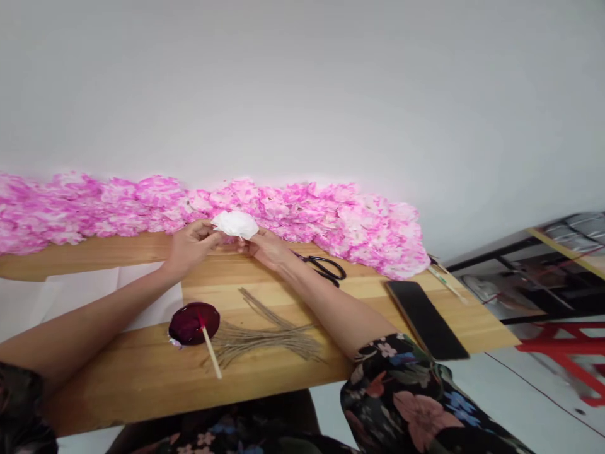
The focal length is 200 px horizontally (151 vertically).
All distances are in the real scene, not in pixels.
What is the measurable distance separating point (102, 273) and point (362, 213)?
48.2 cm

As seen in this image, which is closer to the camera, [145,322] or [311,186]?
[145,322]

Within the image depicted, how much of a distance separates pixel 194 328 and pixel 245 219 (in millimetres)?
215

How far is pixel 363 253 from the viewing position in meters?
0.467

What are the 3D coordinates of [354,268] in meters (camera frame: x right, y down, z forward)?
(0.108, 0.120, 0.472)

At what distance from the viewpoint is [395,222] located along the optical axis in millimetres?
505

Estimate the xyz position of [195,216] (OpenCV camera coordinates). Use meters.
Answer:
(-0.207, -0.027, 0.352)

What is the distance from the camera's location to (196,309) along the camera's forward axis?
0.254 m

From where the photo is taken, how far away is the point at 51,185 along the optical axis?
0.221 meters

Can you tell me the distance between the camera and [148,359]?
219mm

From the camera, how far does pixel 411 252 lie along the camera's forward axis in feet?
1.628

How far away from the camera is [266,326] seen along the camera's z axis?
30.6cm

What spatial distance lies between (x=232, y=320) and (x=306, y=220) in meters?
0.279

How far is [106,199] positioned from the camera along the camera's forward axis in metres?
0.261

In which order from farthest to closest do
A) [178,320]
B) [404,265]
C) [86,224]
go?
[404,265]
[86,224]
[178,320]

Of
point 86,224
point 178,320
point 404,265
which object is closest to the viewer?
point 178,320

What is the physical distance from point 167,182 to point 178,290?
0.247 meters

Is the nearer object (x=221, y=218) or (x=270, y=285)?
(x=221, y=218)

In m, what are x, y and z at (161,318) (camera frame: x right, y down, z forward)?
(-0.207, 0.181, 0.255)

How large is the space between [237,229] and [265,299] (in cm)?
17.3

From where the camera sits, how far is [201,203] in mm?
340

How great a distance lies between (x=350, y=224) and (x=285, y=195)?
0.153 m
